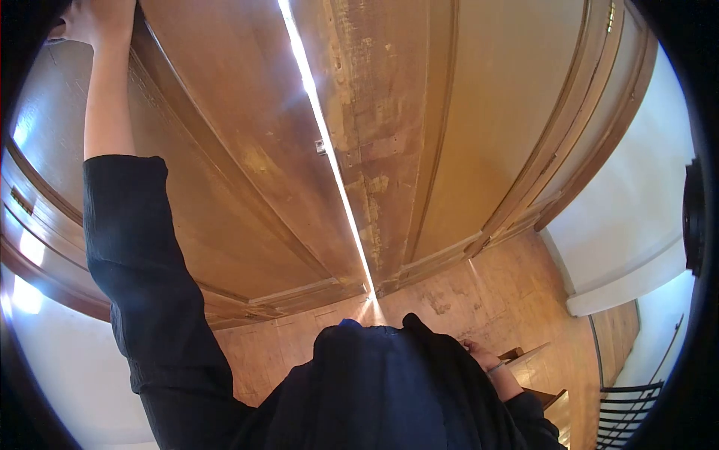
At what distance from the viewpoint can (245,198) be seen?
14.85 inches

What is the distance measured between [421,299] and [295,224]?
1.118 m

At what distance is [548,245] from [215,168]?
1.929m

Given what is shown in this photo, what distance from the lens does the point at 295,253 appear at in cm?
60.5

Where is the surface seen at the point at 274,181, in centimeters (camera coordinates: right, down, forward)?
(-12.2, -5.9, 35.1)

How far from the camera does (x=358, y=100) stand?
0.227 m

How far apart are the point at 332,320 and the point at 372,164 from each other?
48.27 inches

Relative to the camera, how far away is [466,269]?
53.86 inches

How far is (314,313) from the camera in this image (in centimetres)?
137.3

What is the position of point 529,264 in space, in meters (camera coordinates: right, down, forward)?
(1.282, 0.323, 1.260)

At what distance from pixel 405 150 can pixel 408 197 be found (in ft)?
0.446

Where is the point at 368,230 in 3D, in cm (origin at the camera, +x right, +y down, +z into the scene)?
(3.8, 2.5, 50.4)

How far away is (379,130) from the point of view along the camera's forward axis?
0.273 meters

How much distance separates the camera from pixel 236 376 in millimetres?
1156

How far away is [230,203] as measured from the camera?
1.219 feet

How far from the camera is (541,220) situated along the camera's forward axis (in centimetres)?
121.1
